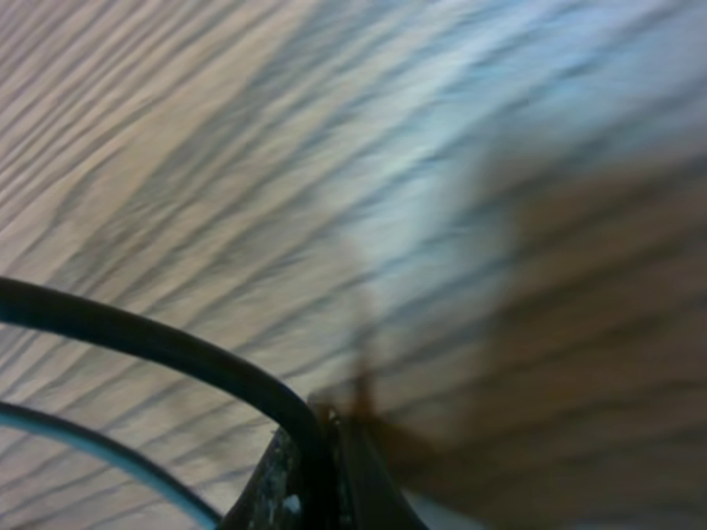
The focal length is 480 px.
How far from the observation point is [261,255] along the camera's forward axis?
10.2cm

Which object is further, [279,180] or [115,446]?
[115,446]

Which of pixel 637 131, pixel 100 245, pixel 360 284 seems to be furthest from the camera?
pixel 100 245

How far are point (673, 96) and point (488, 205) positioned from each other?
0.03m

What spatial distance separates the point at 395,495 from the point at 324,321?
4.2 centimetres

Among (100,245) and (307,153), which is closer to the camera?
(307,153)

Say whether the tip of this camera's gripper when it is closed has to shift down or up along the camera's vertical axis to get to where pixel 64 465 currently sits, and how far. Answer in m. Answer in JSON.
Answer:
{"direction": "down", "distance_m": 0.026}

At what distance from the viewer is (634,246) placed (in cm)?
7.5

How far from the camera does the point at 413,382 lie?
3.63 inches

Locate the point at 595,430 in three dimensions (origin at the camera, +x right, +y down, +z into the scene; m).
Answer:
(0.040, 0.028, 0.081)

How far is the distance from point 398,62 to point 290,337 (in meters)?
0.06

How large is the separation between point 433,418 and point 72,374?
4.05 inches

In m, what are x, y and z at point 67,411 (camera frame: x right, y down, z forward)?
(-0.083, 0.042, 0.135)

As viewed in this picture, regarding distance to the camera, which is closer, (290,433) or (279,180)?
(290,433)

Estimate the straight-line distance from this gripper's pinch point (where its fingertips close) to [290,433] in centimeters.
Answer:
2.0

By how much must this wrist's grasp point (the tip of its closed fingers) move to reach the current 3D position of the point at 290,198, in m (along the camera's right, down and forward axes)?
(-0.009, -0.048, 0.003)

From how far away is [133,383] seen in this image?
0.402 ft

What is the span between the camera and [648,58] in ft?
0.23

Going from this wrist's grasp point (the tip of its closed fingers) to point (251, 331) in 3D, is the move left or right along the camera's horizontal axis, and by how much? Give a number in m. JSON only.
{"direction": "left", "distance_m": 0.019}

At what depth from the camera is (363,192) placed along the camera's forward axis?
0.09m

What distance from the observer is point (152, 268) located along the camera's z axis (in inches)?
4.51

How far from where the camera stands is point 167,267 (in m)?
0.11

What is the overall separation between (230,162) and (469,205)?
0.168ft

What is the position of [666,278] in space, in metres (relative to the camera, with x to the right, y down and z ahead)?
(0.048, 0.002, 0.074)

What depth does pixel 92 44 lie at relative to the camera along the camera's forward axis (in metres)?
0.11

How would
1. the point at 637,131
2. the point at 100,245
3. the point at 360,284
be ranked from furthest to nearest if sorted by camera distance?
the point at 100,245 → the point at 360,284 → the point at 637,131

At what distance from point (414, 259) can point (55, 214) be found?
100 millimetres
